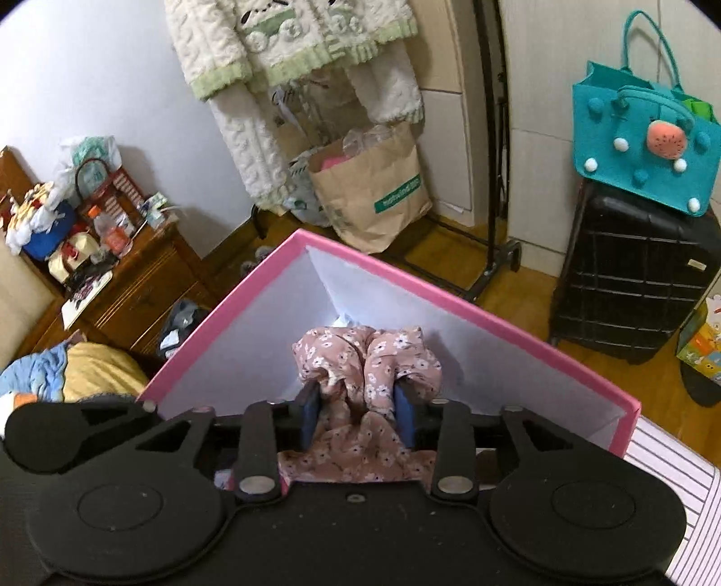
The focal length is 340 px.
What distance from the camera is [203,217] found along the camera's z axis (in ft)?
3.957

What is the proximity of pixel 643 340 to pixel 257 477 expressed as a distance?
2.930ft

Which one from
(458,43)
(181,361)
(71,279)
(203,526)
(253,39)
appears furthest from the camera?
(71,279)

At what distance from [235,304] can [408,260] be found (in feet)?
3.287

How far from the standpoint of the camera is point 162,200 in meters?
0.866

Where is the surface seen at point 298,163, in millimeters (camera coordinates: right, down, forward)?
(-188, -485, 1010)

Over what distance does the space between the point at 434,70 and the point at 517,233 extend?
53.7cm

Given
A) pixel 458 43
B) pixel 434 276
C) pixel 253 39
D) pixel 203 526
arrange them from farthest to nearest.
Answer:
pixel 434 276, pixel 458 43, pixel 253 39, pixel 203 526

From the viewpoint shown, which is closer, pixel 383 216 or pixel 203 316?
pixel 203 316

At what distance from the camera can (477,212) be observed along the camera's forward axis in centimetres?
110.2

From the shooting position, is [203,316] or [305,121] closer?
[203,316]

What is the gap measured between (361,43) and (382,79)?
0.177 m

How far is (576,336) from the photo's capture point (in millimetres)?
738

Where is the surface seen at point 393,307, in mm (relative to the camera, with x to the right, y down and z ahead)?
(20, -3, 182)

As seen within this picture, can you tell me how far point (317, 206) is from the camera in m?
1.042

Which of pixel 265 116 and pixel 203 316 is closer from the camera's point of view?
pixel 265 116

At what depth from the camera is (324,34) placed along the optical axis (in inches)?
20.08

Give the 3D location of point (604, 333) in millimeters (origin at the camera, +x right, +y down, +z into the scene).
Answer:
(610, 51, 663)

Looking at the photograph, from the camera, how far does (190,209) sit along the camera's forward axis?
1146mm

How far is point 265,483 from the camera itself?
0.061 m

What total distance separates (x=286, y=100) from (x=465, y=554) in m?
1.296

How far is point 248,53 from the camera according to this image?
48.0 cm

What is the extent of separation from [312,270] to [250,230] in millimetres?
1294
